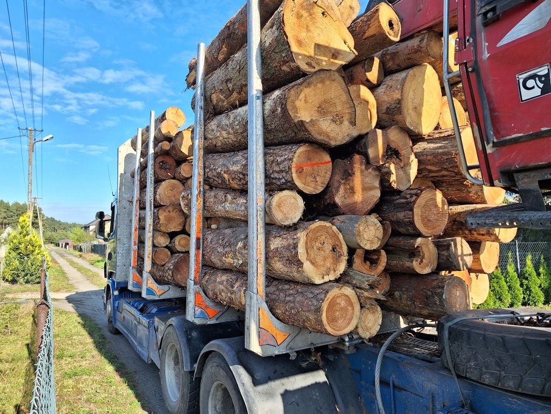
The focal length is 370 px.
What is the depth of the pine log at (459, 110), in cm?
326.8
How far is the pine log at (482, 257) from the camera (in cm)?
327.3
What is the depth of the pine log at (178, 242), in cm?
536.7
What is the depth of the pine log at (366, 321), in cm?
260.7
